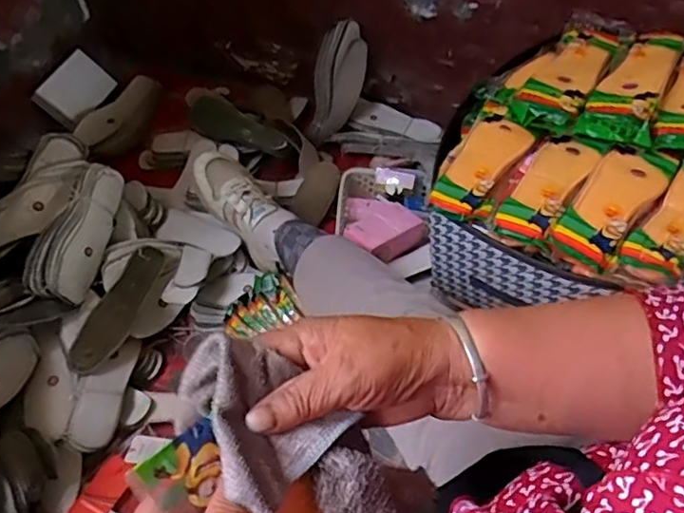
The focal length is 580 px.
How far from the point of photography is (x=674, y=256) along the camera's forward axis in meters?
0.590

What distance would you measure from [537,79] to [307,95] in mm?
664

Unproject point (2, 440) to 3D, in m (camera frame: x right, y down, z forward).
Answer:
(-0.445, 0.241, 0.766)

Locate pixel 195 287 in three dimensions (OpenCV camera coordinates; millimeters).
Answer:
(-232, 49, 925)

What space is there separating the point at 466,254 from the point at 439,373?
423 millimetres

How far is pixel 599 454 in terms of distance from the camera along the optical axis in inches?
13.47

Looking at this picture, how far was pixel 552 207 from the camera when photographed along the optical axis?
0.645m

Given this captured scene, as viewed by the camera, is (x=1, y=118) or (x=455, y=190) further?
(x=1, y=118)

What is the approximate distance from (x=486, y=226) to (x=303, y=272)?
28.9 centimetres

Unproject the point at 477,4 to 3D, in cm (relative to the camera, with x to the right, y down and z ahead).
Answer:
(24.2, -45.0, 104.8)

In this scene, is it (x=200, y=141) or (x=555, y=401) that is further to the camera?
(x=200, y=141)

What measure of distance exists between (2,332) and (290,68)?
79.3cm

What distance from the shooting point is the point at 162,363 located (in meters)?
0.931

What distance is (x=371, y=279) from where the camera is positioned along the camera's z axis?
28.19 inches

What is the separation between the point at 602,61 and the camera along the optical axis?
79.5 cm

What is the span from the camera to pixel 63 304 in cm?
87.1

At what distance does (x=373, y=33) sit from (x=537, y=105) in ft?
1.723

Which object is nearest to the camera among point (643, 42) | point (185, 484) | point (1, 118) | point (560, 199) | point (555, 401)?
point (185, 484)

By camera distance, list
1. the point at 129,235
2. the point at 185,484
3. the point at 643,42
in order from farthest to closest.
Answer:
the point at 129,235 → the point at 643,42 → the point at 185,484

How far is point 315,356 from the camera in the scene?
1.036 feet

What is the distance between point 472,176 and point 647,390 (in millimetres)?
424

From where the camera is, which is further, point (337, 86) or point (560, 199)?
point (337, 86)

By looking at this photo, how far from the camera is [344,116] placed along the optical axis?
120.1 cm
